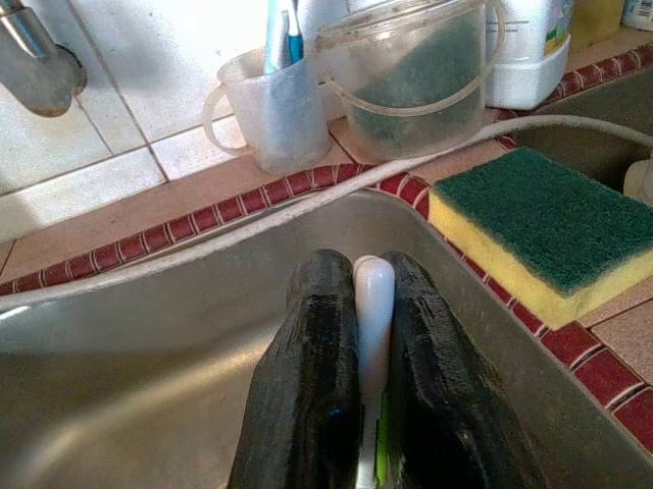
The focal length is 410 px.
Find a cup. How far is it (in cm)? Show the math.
Pixel: (278, 106)
Opposite edges: (250, 51), (274, 173)
Span in the image = √((274 − 250)² + (173 − 51)²) = 124 px
Actual span ≈ 9.0 cm
Distance = focal length × actual span ÷ span in the image = 410 × 9.0 ÷ 124 = 29.8 cm
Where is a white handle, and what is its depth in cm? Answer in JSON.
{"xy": [214, 97], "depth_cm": 30.0}
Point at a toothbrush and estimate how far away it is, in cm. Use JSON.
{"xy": [372, 272], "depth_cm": 7.6}
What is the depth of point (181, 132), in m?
0.334
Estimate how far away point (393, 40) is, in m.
0.242
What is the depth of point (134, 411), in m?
0.355
